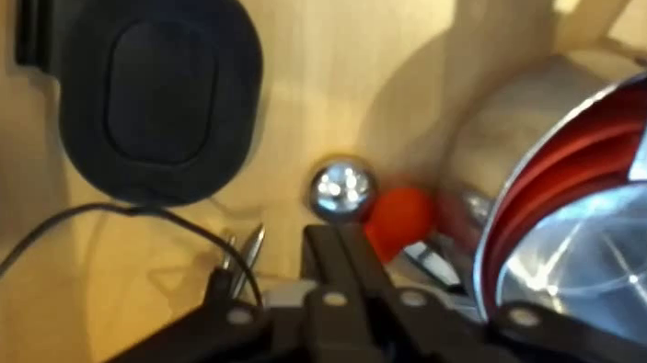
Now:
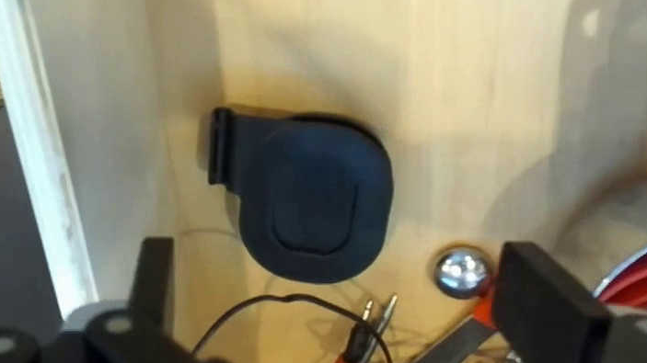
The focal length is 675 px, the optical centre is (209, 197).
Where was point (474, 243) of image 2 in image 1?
[355, 152]
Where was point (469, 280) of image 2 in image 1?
[350, 201]
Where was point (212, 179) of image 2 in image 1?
[21, 56]
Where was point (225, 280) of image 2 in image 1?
[41, 216]
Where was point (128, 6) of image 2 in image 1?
out of view
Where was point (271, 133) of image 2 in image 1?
out of view
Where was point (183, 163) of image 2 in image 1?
out of view
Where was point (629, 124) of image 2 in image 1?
out of view
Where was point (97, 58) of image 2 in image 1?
out of view
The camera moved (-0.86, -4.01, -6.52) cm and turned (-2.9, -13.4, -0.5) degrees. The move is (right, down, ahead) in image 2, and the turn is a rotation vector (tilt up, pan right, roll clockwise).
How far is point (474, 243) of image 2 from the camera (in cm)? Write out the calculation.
Same point in image 1: (355, 152)
Lens distortion: small
Without the rotation = (355, 152) rotated by (2.9, 13.4, 0.5) degrees = (534, 114)
Shift in y = 114 - 243 = -129 px
Pixels from centre = 114 - 197 = -83 px
Depth = (focal length · move down - pixels from centre · move ahead) / shift = (675 · (-4.01) - (-83) · (-6.52)) / (-129) = (-2706.75 - 541.16) / (-129) = -3247.91 / (-129) = 25.2 cm
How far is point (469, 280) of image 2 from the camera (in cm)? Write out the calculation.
Same point in image 1: (350, 201)
Lens distortion: small
Without the rotation = (350, 201) rotated by (2.9, 13.4, 0.5) degrees = (527, 168)
Shift in y = 168 - 280 = -112 px
Pixels from centre = 168 - 197 = -29 px
Depth = (focal length · move down - pixels from centre · move ahead) / shift = (675 · (-4.01) - (-29) · (-6.52)) / (-112) = (-2706.75 - 189.08) / (-112) = -2895.83 / (-112) = 25.9 cm
